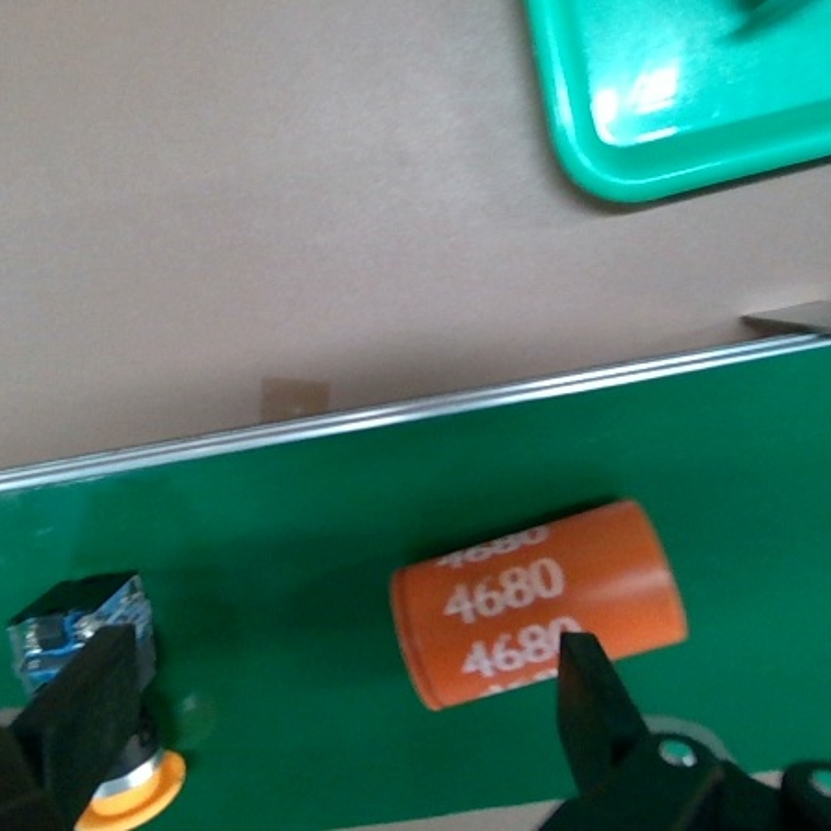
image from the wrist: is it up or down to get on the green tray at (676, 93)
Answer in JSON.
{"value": "up"}
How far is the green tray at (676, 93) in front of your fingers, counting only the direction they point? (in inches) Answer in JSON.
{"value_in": 5.2}
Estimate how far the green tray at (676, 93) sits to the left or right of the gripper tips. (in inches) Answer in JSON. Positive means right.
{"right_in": 4.7}
